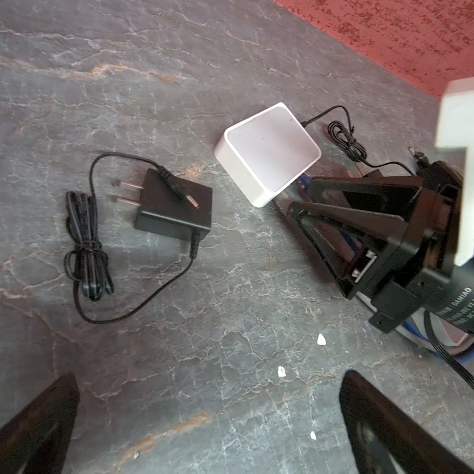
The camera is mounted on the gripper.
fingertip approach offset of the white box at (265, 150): 18.9 centimeters
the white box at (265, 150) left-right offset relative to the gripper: Right 5.5 centimeters
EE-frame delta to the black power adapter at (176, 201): Left 2.0 centimeters; up 2.6 centimeters; forward 10.9 centimeters
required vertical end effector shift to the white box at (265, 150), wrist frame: Up 4.3 centimeters
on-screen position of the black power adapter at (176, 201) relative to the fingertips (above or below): Above
